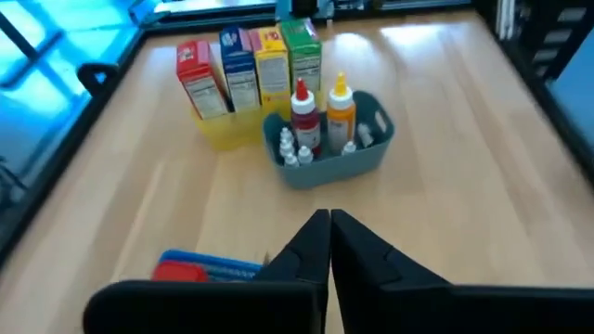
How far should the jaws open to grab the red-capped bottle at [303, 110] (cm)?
3.2cm
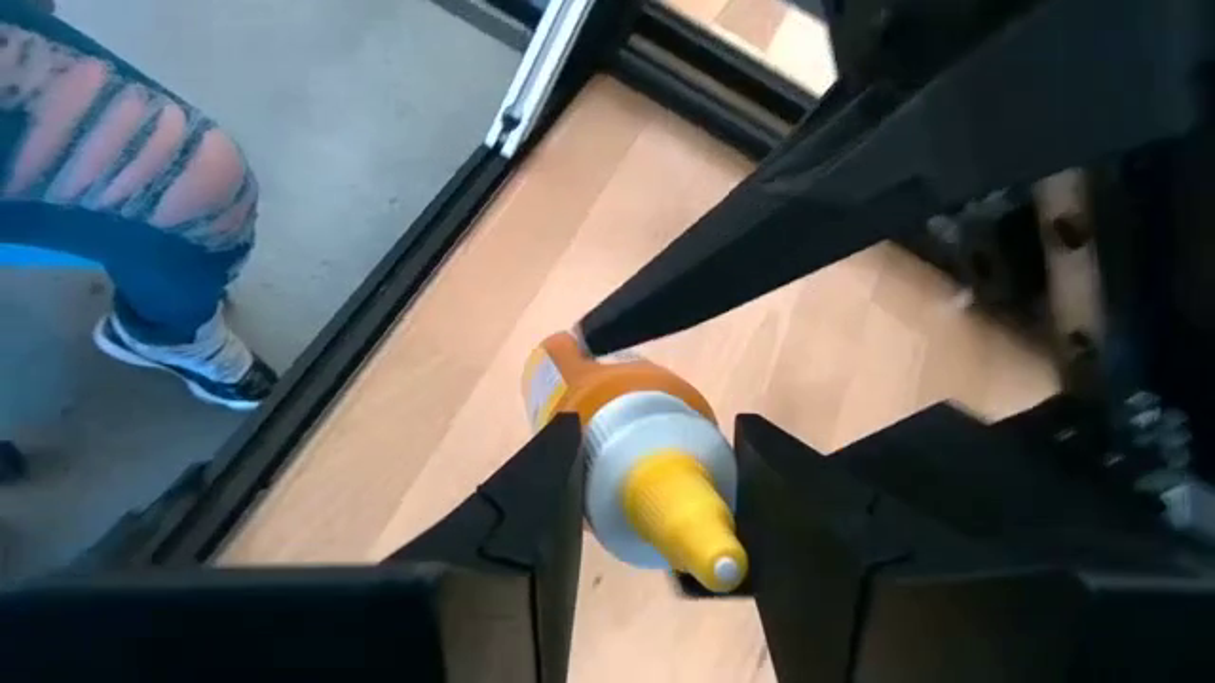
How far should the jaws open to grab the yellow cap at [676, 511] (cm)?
1.3cm
